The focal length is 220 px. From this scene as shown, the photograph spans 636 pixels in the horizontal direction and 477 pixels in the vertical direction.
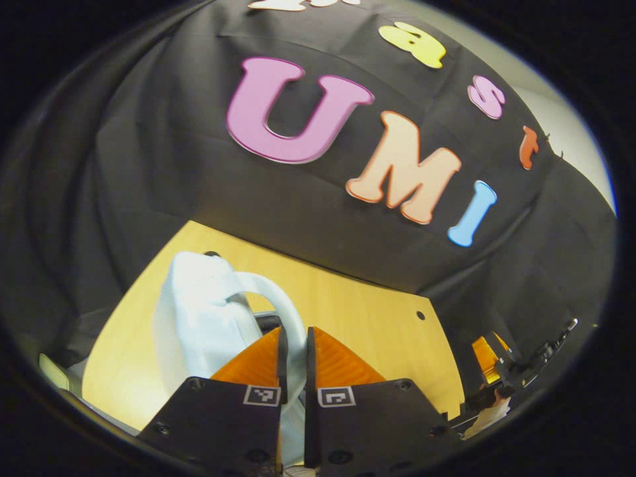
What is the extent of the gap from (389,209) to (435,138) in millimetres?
289

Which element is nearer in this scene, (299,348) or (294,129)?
(299,348)

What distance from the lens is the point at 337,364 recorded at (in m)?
0.091

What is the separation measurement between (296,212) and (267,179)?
0.434ft

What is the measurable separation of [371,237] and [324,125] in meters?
0.392

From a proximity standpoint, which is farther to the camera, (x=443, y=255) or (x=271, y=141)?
(x=443, y=255)

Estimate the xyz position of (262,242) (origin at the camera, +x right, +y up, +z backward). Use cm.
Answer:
(-17.8, -1.3, -65.7)

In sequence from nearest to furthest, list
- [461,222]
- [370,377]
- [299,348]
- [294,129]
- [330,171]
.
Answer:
[370,377] → [299,348] → [294,129] → [330,171] → [461,222]

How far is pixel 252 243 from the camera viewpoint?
0.670 meters

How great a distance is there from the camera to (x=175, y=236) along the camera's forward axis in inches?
20.84

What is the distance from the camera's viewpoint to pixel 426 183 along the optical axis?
54.9cm

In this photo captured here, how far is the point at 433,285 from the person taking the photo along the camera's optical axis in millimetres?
807

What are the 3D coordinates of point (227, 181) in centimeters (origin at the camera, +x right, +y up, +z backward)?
(-24.1, 17.8, -51.6)

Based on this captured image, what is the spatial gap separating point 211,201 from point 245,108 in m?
0.315

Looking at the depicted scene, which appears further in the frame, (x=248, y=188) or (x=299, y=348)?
(x=248, y=188)

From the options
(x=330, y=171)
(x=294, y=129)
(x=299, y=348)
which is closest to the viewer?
(x=299, y=348)

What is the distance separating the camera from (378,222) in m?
0.611

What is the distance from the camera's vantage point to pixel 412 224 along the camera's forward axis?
623 mm

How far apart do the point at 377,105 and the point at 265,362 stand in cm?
58.5

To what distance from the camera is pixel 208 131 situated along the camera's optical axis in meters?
0.418

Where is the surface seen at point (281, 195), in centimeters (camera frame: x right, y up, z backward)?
(-9.5, 13.0, -54.9)

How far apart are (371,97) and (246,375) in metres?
0.563

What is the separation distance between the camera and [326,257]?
689 mm
